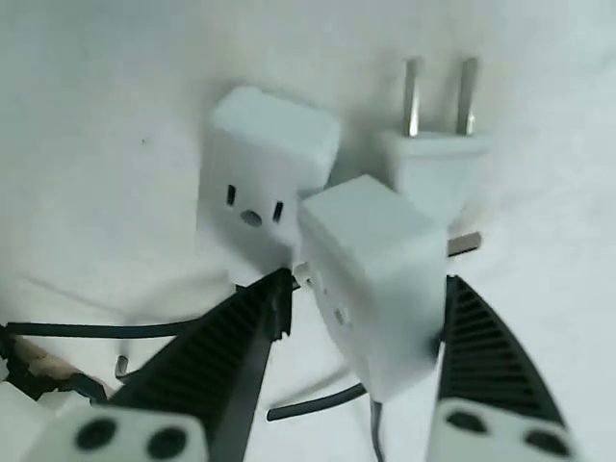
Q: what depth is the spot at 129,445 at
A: 7.1cm
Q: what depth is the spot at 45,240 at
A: 16.9cm
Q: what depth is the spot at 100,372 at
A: 22.0cm
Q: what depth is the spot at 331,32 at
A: 10.2cm
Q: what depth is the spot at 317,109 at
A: 11.4cm
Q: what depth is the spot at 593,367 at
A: 14.1cm
